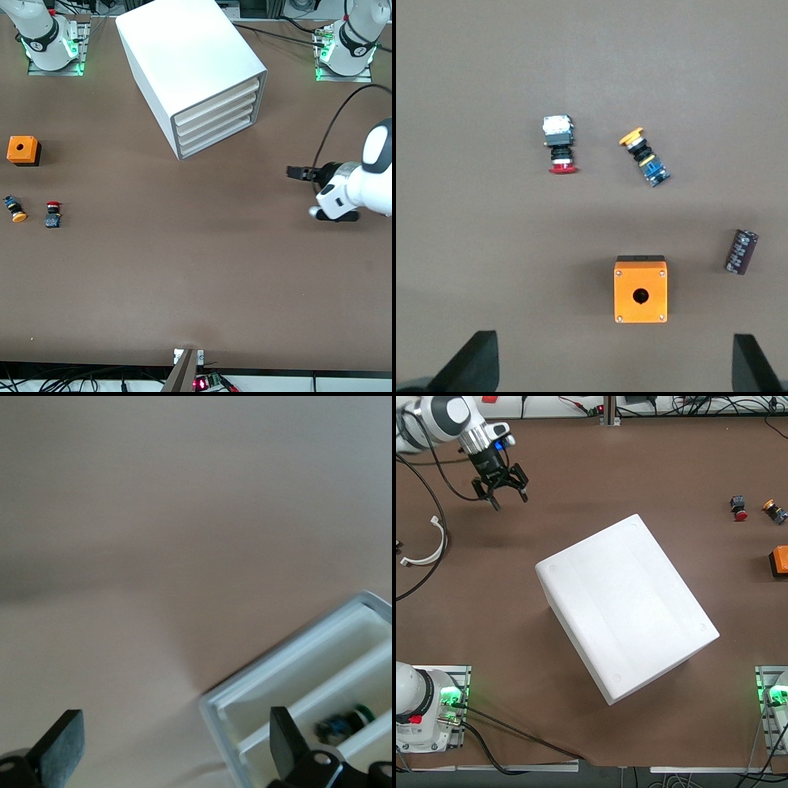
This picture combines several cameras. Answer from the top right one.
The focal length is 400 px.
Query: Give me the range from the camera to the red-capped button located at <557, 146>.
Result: 56.2 centimeters from the camera.
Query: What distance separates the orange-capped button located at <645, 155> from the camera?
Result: 54.4 centimeters or so.
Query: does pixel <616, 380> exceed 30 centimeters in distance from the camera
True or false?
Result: true
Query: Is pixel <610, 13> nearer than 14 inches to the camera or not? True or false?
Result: false
